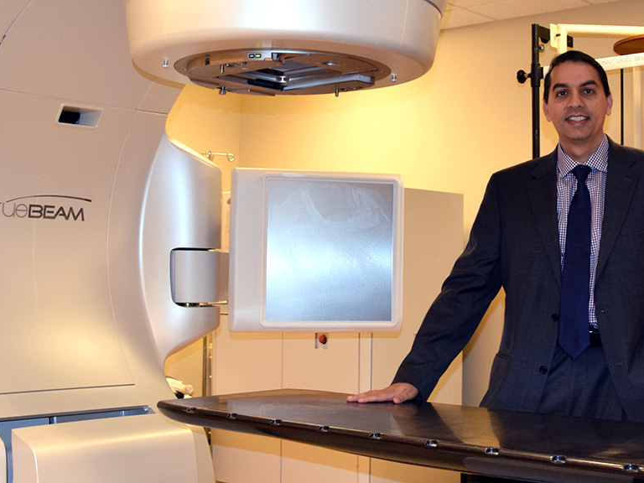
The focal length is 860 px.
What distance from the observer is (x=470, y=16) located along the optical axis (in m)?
4.86

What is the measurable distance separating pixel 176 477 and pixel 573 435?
76cm

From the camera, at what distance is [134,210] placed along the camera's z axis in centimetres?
173

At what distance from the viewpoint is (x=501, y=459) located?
3.74 ft

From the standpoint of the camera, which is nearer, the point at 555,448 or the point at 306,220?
the point at 555,448

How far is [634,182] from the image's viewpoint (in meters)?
1.81

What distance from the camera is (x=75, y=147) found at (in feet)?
5.34

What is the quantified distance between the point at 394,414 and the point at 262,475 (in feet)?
10.3

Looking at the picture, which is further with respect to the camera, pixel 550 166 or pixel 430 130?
pixel 430 130

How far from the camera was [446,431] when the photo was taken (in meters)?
1.31

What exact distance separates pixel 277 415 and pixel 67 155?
63cm

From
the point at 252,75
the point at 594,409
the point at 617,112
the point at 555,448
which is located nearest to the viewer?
the point at 555,448

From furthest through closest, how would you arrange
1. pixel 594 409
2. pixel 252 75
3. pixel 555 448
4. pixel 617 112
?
pixel 617 112 → pixel 594 409 → pixel 252 75 → pixel 555 448

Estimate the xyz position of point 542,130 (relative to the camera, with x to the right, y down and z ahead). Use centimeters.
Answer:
(121, -61, 468)

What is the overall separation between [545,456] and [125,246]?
3.15ft

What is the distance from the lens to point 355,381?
4153 millimetres

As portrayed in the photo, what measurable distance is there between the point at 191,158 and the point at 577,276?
846 mm

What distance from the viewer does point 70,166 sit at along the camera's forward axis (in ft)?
5.35

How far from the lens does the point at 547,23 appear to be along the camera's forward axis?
15.5ft

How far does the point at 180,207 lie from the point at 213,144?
4.24 metres

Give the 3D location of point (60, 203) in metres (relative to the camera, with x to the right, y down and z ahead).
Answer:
(-0.49, -0.07, 1.63)

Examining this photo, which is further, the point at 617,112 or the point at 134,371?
the point at 617,112

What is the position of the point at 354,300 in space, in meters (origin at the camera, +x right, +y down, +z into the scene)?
(0.07, 0.12, 1.75)
